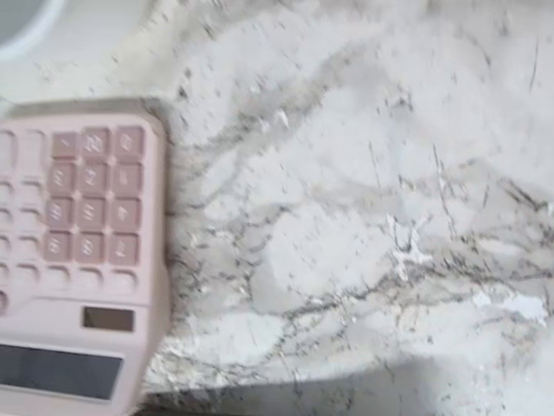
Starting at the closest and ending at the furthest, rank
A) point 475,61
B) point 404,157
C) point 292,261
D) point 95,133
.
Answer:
point 475,61 → point 404,157 → point 292,261 → point 95,133

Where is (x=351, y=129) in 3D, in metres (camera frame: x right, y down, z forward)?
(0.037, -0.035, 0.245)

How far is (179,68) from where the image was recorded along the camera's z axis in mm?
284

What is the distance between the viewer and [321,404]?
10.66 inches

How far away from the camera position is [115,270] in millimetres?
283

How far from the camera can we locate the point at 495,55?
21.1 centimetres

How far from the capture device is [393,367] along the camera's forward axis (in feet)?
0.82

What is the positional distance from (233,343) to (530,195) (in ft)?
0.56

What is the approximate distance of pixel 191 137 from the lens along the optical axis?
0.29 m

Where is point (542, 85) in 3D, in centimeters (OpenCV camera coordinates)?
(11.5, -4.9, 20.3)

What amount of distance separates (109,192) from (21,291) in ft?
0.25

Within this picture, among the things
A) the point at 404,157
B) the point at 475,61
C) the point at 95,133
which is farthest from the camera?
the point at 95,133

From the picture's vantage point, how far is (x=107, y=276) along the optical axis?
28.5 centimetres

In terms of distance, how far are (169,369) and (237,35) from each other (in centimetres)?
17.5

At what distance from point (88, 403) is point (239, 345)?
7.4cm

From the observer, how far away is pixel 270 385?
0.28 m

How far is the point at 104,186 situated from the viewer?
0.29 m

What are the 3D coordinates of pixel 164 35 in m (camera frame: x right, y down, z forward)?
(-0.057, -0.086, 0.286)

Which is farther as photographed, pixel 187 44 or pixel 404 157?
pixel 187 44

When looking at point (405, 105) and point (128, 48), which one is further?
point (128, 48)

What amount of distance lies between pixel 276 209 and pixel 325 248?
0.03 m

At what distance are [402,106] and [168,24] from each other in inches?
5.26
